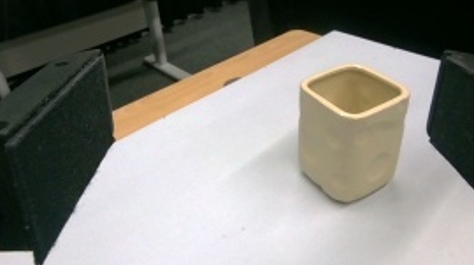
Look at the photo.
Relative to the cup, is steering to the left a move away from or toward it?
Away from
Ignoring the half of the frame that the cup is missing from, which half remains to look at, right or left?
Right
